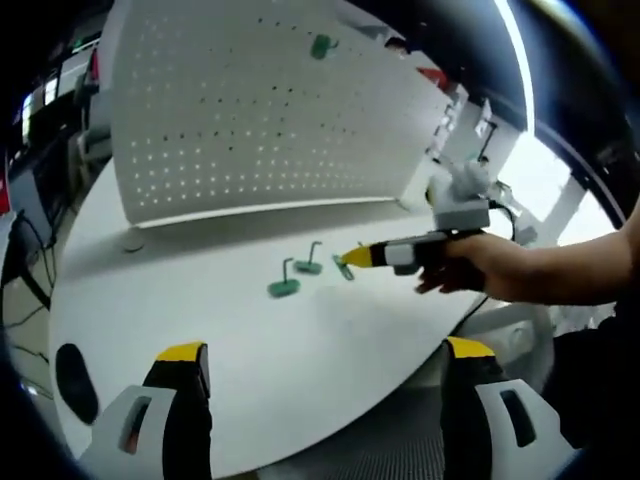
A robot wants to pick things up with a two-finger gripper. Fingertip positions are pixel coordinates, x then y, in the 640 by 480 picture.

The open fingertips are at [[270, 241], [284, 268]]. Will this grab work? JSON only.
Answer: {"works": false, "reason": "misses"}

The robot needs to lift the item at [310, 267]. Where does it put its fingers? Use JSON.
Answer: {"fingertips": [[301, 246], [317, 273]]}

